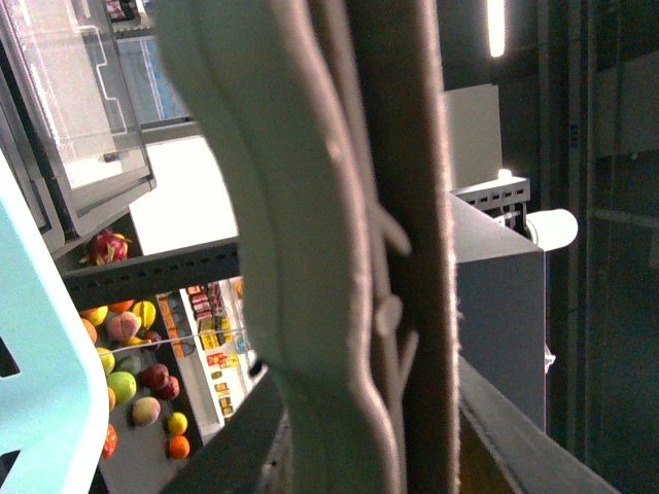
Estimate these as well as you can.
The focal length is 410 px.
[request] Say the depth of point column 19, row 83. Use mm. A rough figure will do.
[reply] Its depth is about 638 millimeters.
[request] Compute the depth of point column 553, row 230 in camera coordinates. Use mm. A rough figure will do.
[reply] Around 784 millimeters.
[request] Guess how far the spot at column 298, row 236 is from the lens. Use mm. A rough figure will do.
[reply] The spot at column 298, row 236 sits about 54 millimeters away.
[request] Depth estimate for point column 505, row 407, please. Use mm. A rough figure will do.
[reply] 74 millimeters or so.
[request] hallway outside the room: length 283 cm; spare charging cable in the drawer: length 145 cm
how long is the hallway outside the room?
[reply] the hallway is 283 cm long.
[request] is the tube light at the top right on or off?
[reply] it's switched on
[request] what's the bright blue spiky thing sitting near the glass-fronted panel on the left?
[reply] it's pinkish red, not blue
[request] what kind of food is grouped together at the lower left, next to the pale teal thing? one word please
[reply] fruit
